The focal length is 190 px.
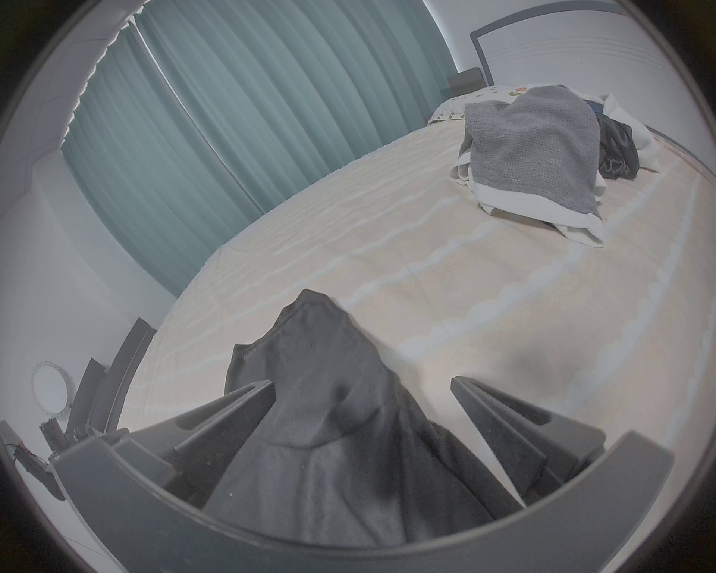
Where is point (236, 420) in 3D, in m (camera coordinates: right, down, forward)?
(-0.046, 0.051, 0.057)

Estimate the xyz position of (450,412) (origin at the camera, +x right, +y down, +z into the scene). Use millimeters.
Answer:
(53, 72, 93)

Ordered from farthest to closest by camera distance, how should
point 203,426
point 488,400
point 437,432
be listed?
point 437,432
point 488,400
point 203,426

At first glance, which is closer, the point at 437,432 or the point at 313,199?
the point at 437,432

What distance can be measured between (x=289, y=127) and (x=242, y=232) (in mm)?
739

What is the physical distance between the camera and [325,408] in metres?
0.116

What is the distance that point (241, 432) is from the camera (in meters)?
0.058

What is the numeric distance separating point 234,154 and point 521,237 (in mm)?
1589

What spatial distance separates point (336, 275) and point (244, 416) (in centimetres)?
18.8

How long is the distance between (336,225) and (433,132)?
637 mm

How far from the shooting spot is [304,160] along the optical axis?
1133mm

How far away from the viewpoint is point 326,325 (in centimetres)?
17.2

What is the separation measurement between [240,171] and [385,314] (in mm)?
1522

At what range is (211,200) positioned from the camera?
1.202 metres

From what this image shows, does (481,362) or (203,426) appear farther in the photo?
(481,362)

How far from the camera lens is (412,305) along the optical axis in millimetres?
157

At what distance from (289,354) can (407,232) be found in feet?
0.619

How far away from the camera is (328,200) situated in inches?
19.95

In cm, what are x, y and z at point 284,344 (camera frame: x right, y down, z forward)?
(-7.3, 5.7, 18.1)

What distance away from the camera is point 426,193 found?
0.274 m

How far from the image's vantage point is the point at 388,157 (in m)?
0.591

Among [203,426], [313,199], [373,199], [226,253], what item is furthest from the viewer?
[226,253]

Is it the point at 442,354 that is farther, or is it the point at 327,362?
the point at 327,362
